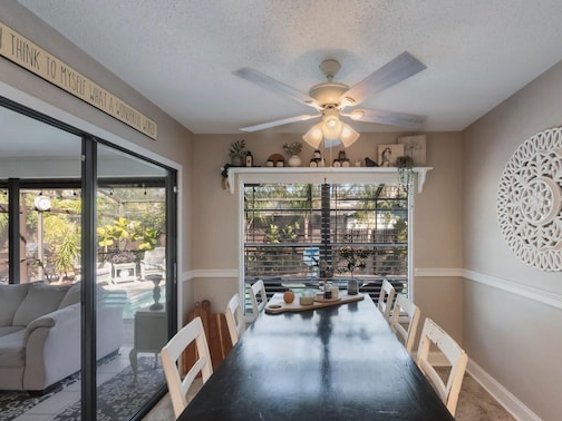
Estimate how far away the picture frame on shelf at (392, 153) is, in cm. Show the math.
Opposite edges: (377, 154), (404, 154)
Actual span ≈ 29.2 cm
Span in pixels = 404 - 377 = 27 px
Focal length ≈ 310 px
Depth = focal length · actual span / span in pixels = 310 · 29.2 / 27 = 335.3 cm
